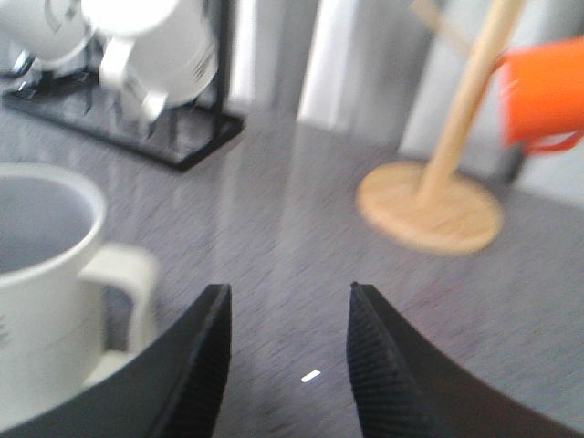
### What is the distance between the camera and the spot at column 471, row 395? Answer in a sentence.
From the viewpoint of this photo, the spot at column 471, row 395 is 6.8 centimetres away.

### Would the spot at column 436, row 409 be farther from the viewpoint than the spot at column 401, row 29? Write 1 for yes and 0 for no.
0

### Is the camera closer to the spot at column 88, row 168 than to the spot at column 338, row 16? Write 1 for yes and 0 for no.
1

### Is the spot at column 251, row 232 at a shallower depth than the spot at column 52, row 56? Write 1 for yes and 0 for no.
1

